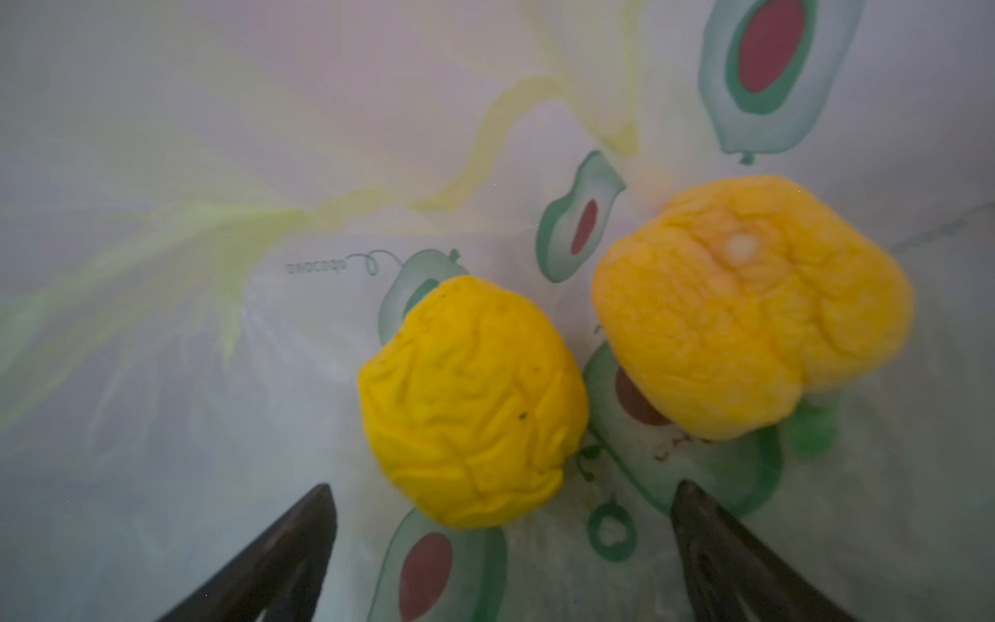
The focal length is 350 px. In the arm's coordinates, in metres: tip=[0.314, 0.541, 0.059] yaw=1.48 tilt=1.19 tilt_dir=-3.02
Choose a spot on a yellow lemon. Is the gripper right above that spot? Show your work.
Yellow lemon: at (513, 383)
Spot straight below the gripper: (496, 502)
Gap right in the image ≈ 0.012 m
Gap up in the image ≈ 0.025 m
Image right, in the arm's axes = (cos(yaw), sin(yaw)) = (cos(1.48), sin(1.48)) = (0.091, 0.996)
Image up, in the arm's axes = (-sin(yaw), cos(yaw)) = (-0.996, 0.091)
Move = gap right · image right + gap up · image up = 0.012 · (0.091, 0.996) + 0.025 · (-0.996, 0.091) = (-0.024, 0.014) m
Target = tip + move = (0.314, 0.541) + (-0.024, 0.014) = (0.290, 0.555) m
Length of the move = √((-0.024)² + 0.014²) = 0.028 m
Lined up (within 0.02 m)? 0.028 ≥ 0.02, so no
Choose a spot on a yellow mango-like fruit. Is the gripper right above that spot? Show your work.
Yellow mango-like fruit: at (751, 303)
Spot straight below the gripper: (496, 502)
Gap right in the image ≈ 0.072 m
Gap up in the image ≈ 0.032 m
Image right, in the arm's axes = (cos(yaw), sin(yaw)) = (cos(1.48), sin(1.48)) = (0.091, 0.996)
Image up, in the arm's axes = (-sin(yaw), cos(yaw)) = (-0.996, 0.091)
Move = gap right · image right + gap up · image up = 0.072 · (0.091, 0.996) + 0.032 · (-0.996, 0.091) = (-0.025, 0.075) m
Target = tip + move = (0.314, 0.541) + (-0.025, 0.075) = (0.289, 0.616) m
Length of the move = √((-0.025)² + 0.075²) = 0.079 m
Lined up (within 0.02 m)? 0.079 ≥ 0.02, so no
